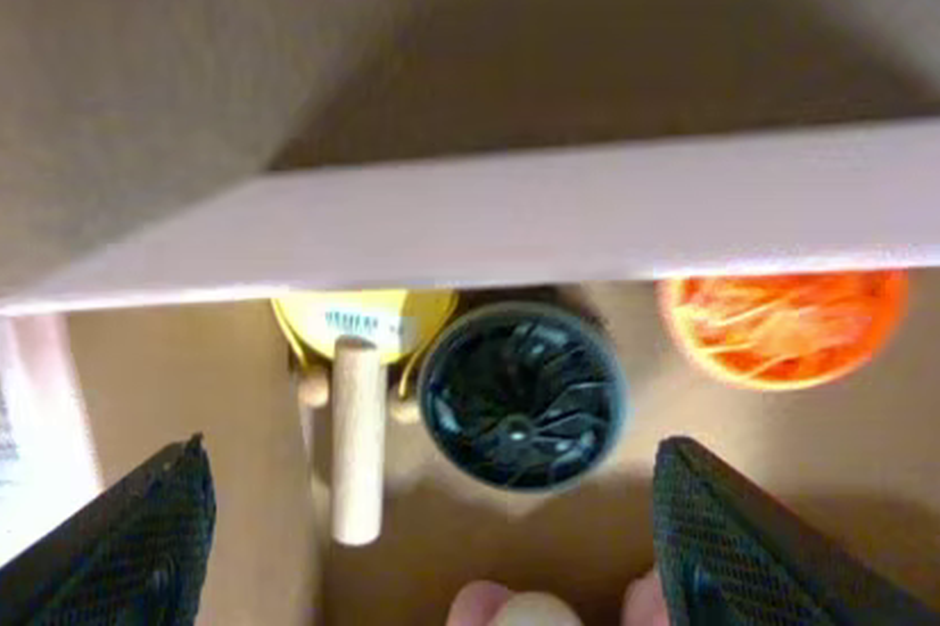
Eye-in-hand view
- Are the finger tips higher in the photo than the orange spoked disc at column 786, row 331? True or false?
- false
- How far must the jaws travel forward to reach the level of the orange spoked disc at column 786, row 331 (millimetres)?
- about 71 millimetres
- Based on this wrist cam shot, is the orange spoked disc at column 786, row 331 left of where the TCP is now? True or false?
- false
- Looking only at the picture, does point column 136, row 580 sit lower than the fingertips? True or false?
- true
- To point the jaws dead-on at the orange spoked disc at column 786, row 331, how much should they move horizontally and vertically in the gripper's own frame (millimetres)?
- right: 81 millimetres / down: 26 millimetres
